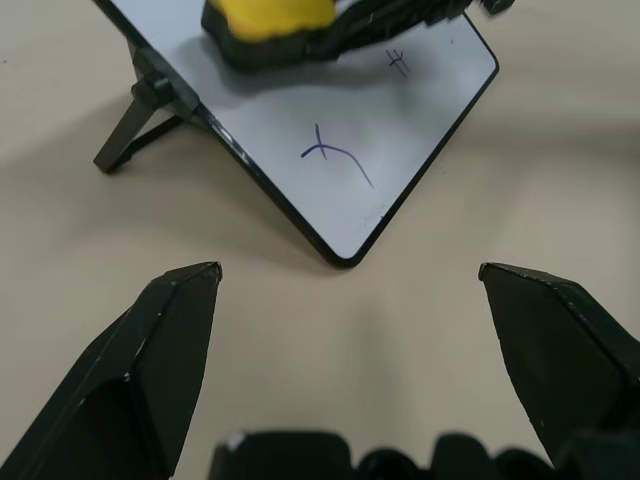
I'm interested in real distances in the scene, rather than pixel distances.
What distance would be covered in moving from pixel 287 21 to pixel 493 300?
138 millimetres

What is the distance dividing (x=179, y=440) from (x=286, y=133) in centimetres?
14.0

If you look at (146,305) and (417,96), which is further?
(417,96)

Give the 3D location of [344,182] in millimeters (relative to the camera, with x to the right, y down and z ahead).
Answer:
(12, -29, 192)

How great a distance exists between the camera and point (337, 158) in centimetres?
19.3

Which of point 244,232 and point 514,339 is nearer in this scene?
point 514,339

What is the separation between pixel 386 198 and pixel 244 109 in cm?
8.2

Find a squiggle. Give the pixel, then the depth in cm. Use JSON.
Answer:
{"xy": [322, 146], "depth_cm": 19.0}

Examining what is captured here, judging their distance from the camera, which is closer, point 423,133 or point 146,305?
point 146,305

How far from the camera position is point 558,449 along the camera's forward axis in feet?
0.227

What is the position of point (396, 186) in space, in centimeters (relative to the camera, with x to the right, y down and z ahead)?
(4.1, -2.9, 20.9)

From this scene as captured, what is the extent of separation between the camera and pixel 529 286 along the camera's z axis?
82 millimetres

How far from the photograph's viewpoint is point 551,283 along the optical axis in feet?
0.248

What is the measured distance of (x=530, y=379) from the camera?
0.079 m

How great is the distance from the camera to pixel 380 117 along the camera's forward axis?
0.214 meters

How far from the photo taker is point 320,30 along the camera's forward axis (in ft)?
0.564

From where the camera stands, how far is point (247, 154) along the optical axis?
17.0 centimetres
